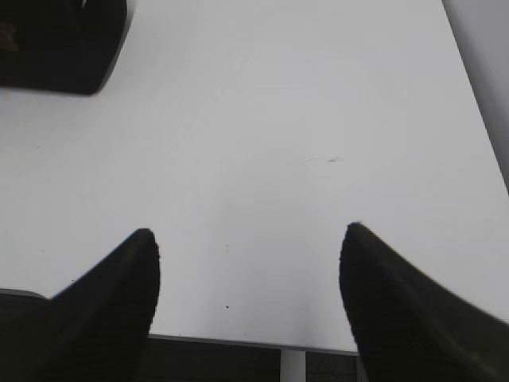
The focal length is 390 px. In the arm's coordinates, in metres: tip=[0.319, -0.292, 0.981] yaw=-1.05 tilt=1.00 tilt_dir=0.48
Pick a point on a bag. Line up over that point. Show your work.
Bag: at (64, 44)
Where the gripper would land: (230, 363)
Gap right in the image ≈ -0.177 m
Gap up in the image ≈ 0.294 m
Image right, in the arm's axes = (cos(yaw), sin(yaw)) = (cos(-1.05), sin(-1.05)) = (0.498, -0.867)
Image up, in the arm's axes = (-sin(yaw), cos(yaw)) = (0.867, 0.498)
Move = gap right × image right + gap up × image up = -0.177 × (0.498, -0.867) + 0.294 × (0.867, 0.498) = (0.167, 0.300) m
Goal = tip + move = (0.319, -0.292) + (0.167, 0.300) = (0.486, 0.008) m
Distance to move = √(0.167² + 0.300²) = 0.343 m
Lined up before moving (within 0.02 m)? 0.343 ≥ 0.02, so no
